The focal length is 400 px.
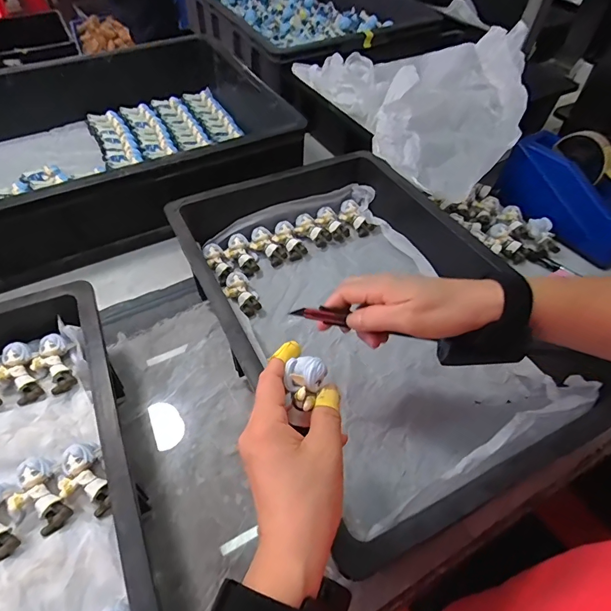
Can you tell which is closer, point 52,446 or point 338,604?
point 338,604

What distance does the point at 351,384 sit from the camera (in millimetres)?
451

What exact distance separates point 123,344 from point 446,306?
0.38 meters

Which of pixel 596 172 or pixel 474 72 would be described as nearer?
pixel 596 172

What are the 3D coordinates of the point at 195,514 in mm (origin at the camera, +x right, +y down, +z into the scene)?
(-104, 196, 363)

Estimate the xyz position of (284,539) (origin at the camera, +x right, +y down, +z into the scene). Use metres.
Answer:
(-0.012, 0.130, 0.217)

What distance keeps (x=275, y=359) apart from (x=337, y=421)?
2.40 inches

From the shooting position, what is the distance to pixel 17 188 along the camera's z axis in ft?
2.04

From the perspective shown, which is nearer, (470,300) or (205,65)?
(470,300)

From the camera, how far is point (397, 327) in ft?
1.06

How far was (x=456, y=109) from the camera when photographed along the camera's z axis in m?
0.63

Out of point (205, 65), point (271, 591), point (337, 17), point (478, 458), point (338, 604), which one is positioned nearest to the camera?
point (271, 591)

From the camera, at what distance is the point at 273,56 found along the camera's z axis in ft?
2.55

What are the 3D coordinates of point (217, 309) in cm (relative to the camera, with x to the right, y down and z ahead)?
(-9.0, 0.5, 40.4)

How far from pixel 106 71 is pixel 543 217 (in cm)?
78.1

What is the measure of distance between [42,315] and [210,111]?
54.7 centimetres

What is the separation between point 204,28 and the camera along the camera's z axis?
3.355ft

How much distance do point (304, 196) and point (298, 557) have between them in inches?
19.93

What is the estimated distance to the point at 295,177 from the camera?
0.60 meters

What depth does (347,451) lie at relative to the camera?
0.41 m

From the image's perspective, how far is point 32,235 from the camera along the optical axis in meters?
0.50

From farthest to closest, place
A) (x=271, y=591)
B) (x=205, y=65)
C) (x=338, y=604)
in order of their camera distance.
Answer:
(x=205, y=65) > (x=338, y=604) > (x=271, y=591)

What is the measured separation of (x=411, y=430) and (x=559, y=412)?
0.13 metres
